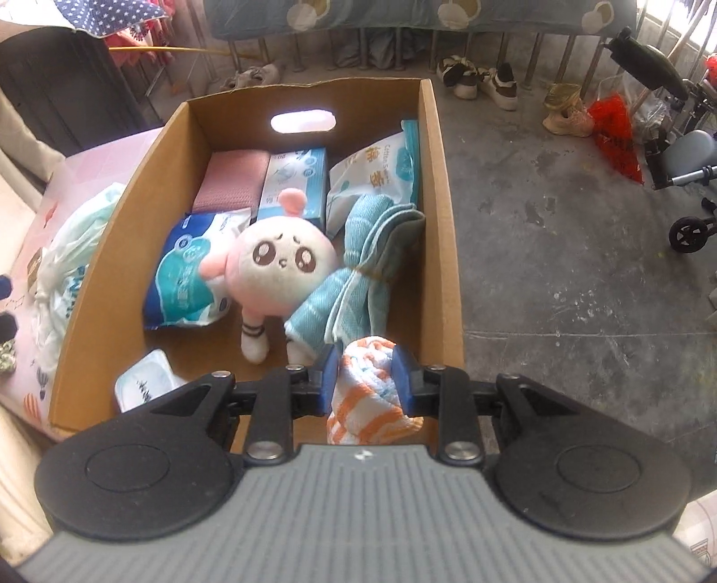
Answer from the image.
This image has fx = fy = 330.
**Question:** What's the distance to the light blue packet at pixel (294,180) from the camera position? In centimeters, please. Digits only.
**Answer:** 35.5

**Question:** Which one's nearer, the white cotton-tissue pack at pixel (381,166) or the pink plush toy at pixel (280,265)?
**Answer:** pink plush toy

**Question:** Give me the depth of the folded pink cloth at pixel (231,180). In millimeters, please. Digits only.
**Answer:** 354

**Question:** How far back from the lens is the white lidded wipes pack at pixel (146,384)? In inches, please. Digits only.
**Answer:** 8.5

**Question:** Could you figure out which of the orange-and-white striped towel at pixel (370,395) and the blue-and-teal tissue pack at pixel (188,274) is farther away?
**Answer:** blue-and-teal tissue pack

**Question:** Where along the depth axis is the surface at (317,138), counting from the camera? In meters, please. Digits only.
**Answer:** 0.375

